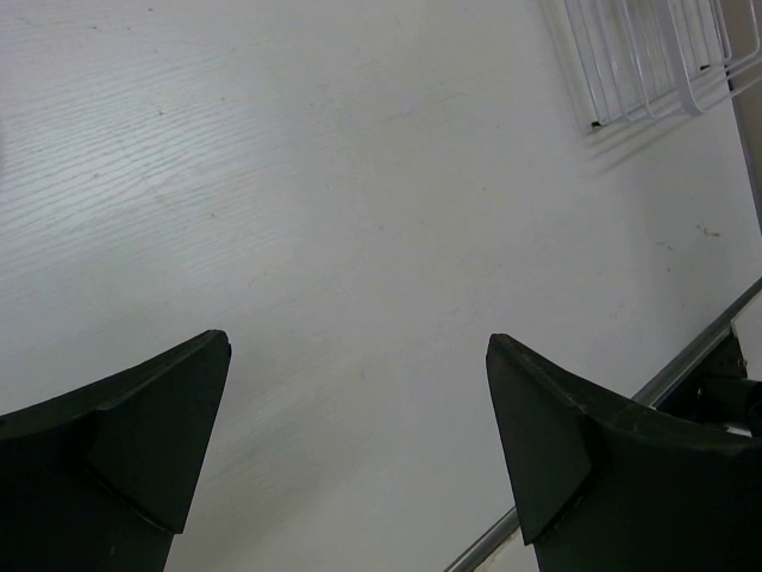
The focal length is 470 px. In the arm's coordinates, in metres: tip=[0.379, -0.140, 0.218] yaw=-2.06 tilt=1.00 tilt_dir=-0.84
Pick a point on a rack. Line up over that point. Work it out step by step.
Rack: pixel (681, 58)
Spot straight below the gripper: (228, 320)
Error right in the picture ≈ 0.340 m
Error up in the picture ≈ 0.216 m
Picture right, in the arm's axes = (cos(yaw), sin(yaw)) = (cos(-2.06), sin(-2.06)) = (-0.470, -0.883)
Picture up, in the arm's axes = (-sin(yaw), cos(yaw)) = (0.883, -0.470)
Move = error right × picture right + error up × picture up = 0.340 × (-0.470, -0.883) + 0.216 × (0.883, -0.470) = (0.031, -0.402) m
New position = tip + move = (0.379, -0.140) + (0.031, -0.402) = (0.410, -0.542) m
Length of the move = √(0.031² + (-0.402)²) = 0.403 m
Lined up already (within 0.02 m)? 0.403 ≥ 0.02, so no
